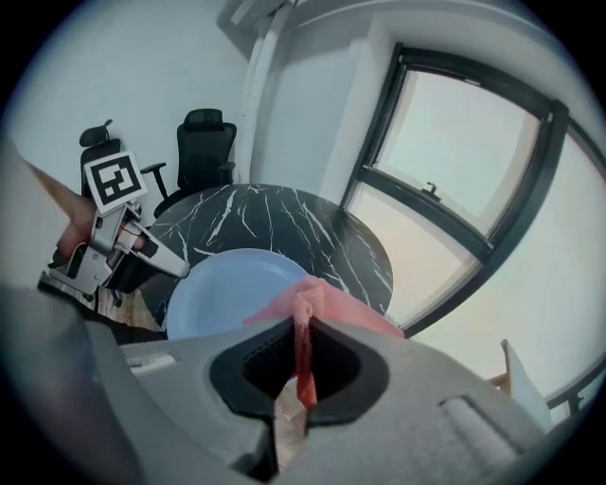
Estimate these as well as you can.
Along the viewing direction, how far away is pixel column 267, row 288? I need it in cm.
About 26 cm.
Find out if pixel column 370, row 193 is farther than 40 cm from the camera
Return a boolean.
true
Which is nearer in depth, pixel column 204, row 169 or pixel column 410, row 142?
That would be pixel column 410, row 142.
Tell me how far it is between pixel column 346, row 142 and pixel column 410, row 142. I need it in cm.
The distance is about 39 cm.
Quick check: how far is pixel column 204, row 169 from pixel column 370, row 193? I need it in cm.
approx 131 cm
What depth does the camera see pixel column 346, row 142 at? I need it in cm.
Depth: 64 cm.
